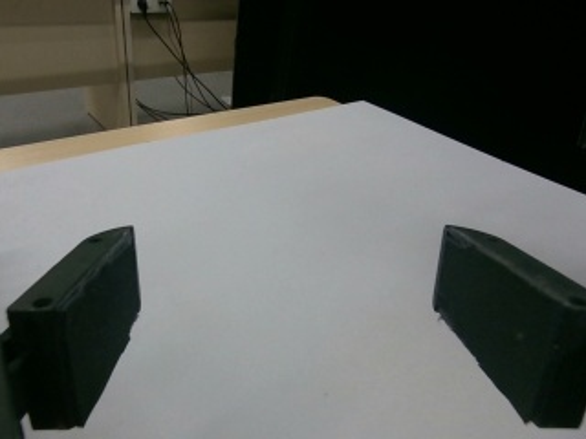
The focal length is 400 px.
What's the camera depth reading for the point at (513, 421), in centimeters? A rough figure will do. Spell it out.
=> Twenty-four centimetres.
I need to know which of the point at (425, 242) and the point at (416, 372) is farther from the camera.
=> The point at (425, 242).
Distance between the point at (416, 372) and the point at (425, 242) please
[centimeters] A rough figure will do. Spell it out.
=> Fifteen centimetres.
Which is the far one, the point at (213, 406) or the point at (249, 315)?
=> The point at (249, 315).
If you measured straight from the point at (379, 174) to the point at (249, 315) with a ruler, what would you get, in centimeters? A rough figure will do. Spell it out.
=> Twenty-eight centimetres.
I'd like the distance from the camera to the point at (379, 174). [centimeters] A rough figure will do. Spell it out.
=> Forty-nine centimetres.
Tell me if the point at (191, 48) is nearer to the camera than 300 centimetres. Write 1 for yes and 0 for no.
=> 1
